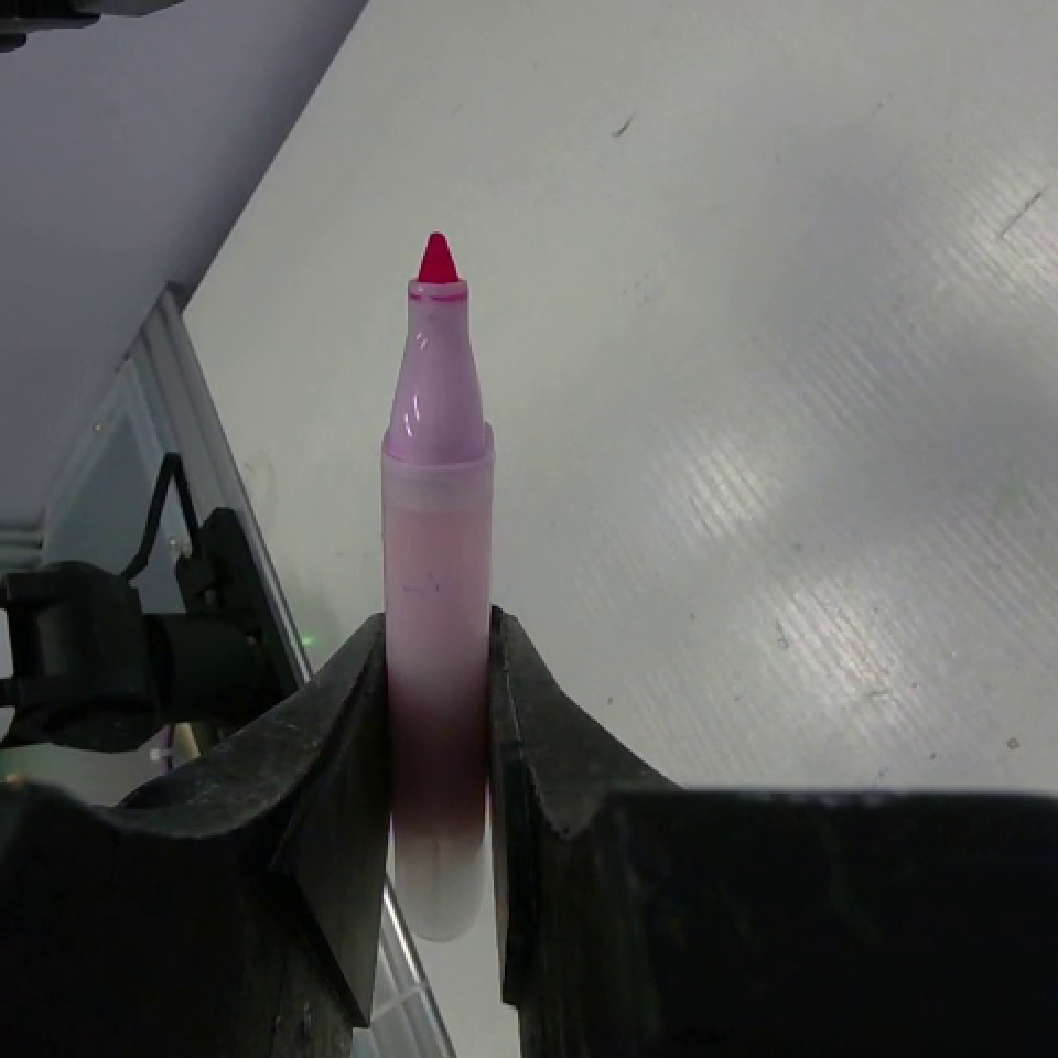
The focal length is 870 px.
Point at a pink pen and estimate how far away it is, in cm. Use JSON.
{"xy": [439, 446], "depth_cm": 10.3}
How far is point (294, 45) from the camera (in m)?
0.537
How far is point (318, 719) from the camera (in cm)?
9.5
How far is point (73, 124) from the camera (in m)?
0.521
